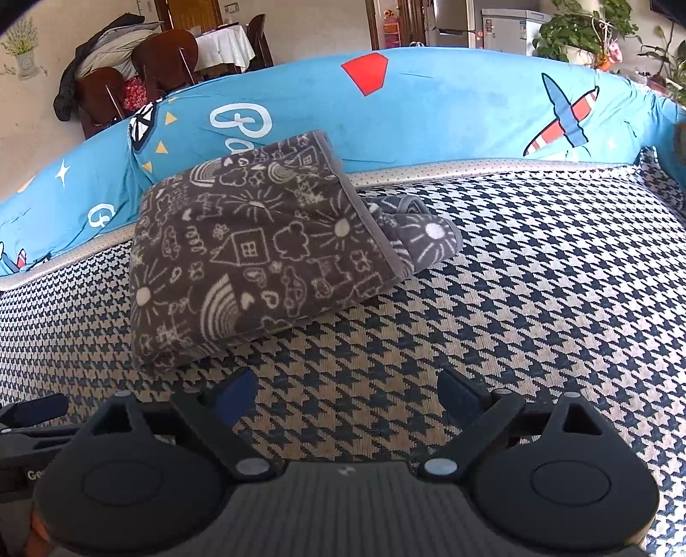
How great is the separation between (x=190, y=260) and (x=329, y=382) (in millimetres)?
153

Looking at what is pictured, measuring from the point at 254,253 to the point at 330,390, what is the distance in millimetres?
124

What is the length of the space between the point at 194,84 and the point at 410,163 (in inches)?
57.20

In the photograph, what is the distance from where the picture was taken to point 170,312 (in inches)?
8.97

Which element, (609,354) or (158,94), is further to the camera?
(158,94)

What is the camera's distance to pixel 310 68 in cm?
34.1

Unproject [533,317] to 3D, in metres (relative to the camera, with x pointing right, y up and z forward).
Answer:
(0.160, -0.017, 0.239)

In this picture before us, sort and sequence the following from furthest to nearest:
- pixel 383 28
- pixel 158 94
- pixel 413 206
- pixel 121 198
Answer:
pixel 383 28, pixel 158 94, pixel 121 198, pixel 413 206

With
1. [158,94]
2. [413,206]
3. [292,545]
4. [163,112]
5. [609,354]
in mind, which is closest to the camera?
[292,545]

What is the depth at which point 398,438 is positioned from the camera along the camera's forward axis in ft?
0.657

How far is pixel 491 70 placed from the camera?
1.081 feet

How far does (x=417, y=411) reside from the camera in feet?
0.690

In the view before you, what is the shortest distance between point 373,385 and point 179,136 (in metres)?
0.414

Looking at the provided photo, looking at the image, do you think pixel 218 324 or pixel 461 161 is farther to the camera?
pixel 461 161

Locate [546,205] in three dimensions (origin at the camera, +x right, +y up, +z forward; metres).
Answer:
(0.247, 0.113, 0.324)

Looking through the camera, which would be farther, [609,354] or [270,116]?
[270,116]

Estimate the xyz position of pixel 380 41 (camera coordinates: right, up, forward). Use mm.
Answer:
(443, 3250, 3078)

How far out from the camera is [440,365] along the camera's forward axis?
230 mm

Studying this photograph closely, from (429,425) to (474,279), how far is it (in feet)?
0.461

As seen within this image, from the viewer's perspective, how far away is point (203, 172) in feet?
0.996

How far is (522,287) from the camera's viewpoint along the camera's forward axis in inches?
10.23

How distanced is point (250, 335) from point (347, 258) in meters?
0.097

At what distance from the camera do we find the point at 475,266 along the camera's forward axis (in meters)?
0.285
